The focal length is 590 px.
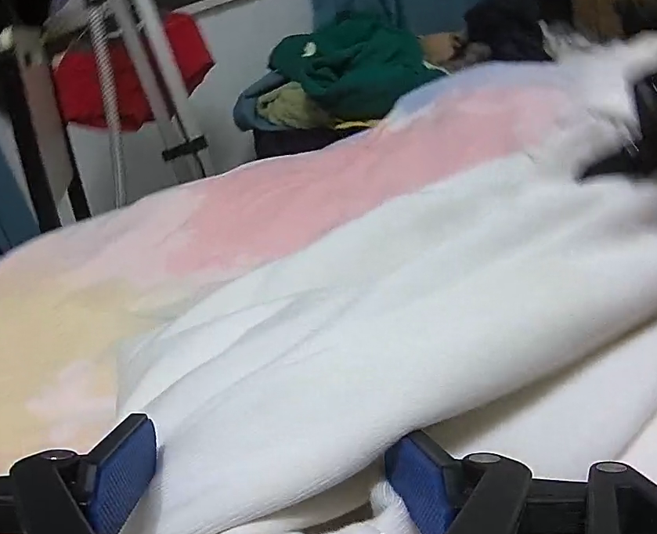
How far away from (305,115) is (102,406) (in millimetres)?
1218

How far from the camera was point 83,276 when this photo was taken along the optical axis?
0.503 metres

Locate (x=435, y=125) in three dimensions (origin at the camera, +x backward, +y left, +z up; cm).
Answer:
(-62.2, -11.8, 15.4)

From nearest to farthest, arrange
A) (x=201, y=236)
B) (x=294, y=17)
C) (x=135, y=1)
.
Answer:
1. (x=201, y=236)
2. (x=135, y=1)
3. (x=294, y=17)

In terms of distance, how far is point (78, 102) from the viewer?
1.282 meters

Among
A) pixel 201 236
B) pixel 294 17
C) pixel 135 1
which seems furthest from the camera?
pixel 294 17

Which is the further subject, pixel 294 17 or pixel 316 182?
pixel 294 17

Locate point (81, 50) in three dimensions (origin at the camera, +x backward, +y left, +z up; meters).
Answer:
(-1.260, 0.586, 0.530)

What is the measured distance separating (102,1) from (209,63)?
0.370 meters

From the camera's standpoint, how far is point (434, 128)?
621 millimetres

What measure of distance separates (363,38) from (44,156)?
905 millimetres

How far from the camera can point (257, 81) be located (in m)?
1.607

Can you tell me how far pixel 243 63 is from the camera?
174.6 centimetres

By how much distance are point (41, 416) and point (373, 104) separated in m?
1.139

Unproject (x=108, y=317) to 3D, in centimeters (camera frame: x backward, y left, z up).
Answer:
(-44.1, 17.4, -4.0)

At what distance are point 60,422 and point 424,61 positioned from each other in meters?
1.584

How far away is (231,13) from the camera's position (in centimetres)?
168.0

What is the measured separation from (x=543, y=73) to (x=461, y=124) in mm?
157

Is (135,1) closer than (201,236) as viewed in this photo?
No

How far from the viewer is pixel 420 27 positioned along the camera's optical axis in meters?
1.783

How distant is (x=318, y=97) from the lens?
134.5cm

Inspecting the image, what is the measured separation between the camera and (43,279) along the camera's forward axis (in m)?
0.514
